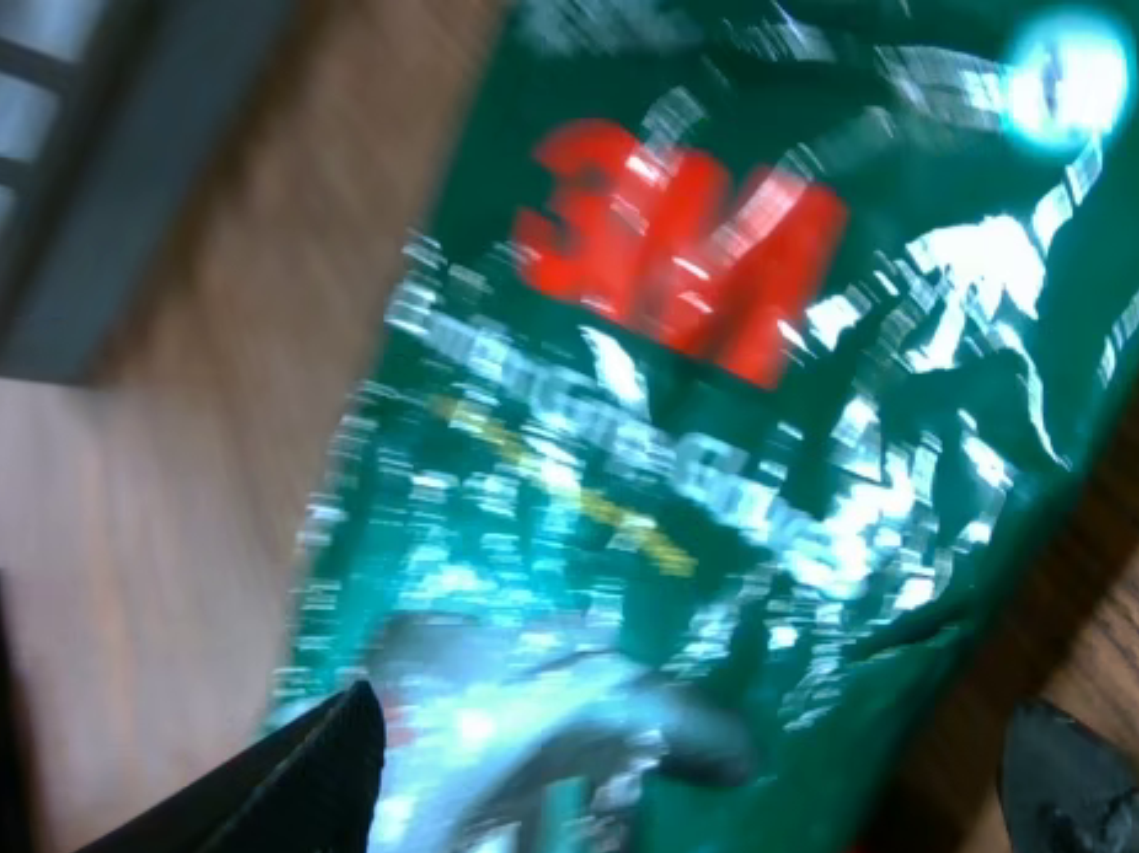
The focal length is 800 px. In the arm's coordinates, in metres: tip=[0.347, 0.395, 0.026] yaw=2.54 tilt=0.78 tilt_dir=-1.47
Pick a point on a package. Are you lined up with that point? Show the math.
Package: pixel (805, 247)
Spot straight below the gripper: (732, 718)
Gap right in the picture: about 0.009 m
Gap up in the picture: about 0.063 m
Picture right, in the arm's axes = (cos(yaw), sin(yaw)) = (cos(2.54), sin(2.54)) = (-0.824, 0.566)
Picture up, in the arm's axes = (-sin(yaw), cos(yaw)) = (-0.566, -0.824)
Move = gap right * picture right + gap up * picture up = 0.009 * (-0.824, 0.566) + 0.063 * (-0.566, -0.824) = (-0.043, -0.047) m
New position = tip + move = (0.347, 0.395) + (-0.043, -0.047) = (0.304, 0.348) m
Length of the move = sqrt((-0.043)^2 + (-0.047)^2) = 0.064 m
Lined up (within 0.02 m)? 0.064 >= 0.02, so no
